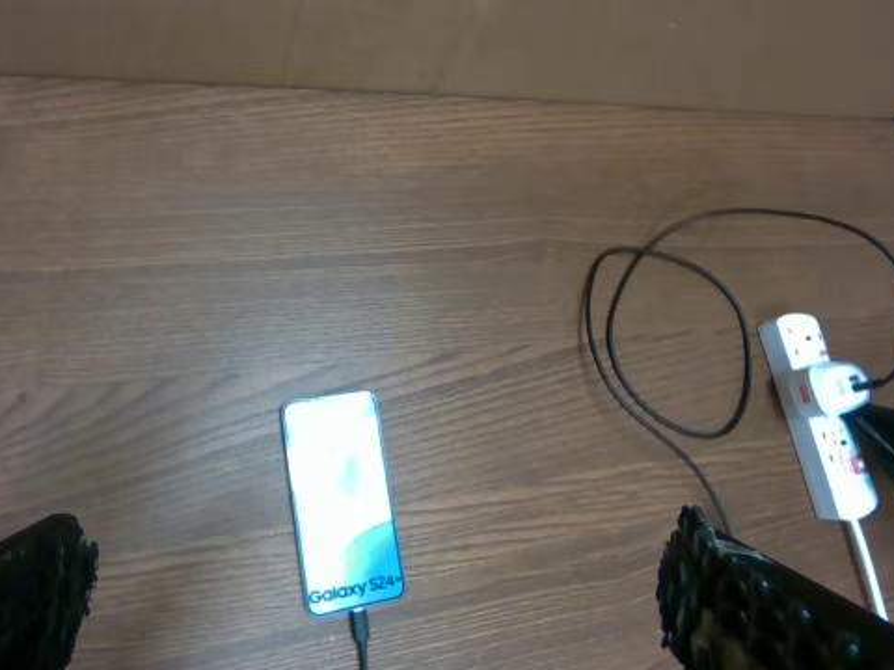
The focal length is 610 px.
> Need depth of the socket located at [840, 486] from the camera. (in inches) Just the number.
23.4
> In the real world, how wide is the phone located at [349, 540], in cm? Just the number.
7.3
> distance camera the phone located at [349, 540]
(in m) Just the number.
0.460
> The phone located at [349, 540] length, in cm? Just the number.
15.9
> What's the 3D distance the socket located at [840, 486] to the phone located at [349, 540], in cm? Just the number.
50.0
